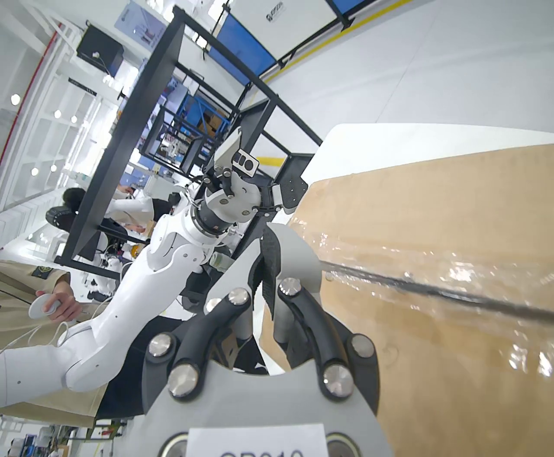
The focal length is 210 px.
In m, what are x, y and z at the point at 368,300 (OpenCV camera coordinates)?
(0.081, 0.055, 0.169)

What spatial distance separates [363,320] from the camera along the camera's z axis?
167 mm

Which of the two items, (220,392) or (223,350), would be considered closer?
(220,392)

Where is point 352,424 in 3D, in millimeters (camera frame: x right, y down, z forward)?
(22, 50, 53)

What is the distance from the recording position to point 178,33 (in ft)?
1.79

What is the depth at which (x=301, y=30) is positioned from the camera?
89.37 inches

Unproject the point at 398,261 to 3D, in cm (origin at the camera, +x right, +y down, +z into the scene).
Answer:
(10.2, 2.2, 16.1)

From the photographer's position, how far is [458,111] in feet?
2.92

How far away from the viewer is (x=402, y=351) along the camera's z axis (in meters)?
0.14

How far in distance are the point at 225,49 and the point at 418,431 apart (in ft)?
2.68

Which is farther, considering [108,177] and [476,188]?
[108,177]

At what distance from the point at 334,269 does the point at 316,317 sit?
0.14 metres

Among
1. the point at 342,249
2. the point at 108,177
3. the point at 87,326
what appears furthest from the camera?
the point at 108,177

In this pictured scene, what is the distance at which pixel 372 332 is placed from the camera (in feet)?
0.52

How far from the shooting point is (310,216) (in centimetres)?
26.2

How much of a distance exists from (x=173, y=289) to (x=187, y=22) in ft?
2.25

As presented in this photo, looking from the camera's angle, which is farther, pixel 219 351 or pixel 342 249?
pixel 342 249

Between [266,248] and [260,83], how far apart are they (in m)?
0.73

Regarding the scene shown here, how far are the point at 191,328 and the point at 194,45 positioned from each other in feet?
14.39

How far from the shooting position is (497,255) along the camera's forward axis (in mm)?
117

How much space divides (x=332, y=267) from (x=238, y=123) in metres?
0.93

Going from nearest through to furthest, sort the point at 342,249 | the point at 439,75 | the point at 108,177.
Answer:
the point at 342,249 < the point at 108,177 < the point at 439,75

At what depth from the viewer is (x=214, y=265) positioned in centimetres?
102.2
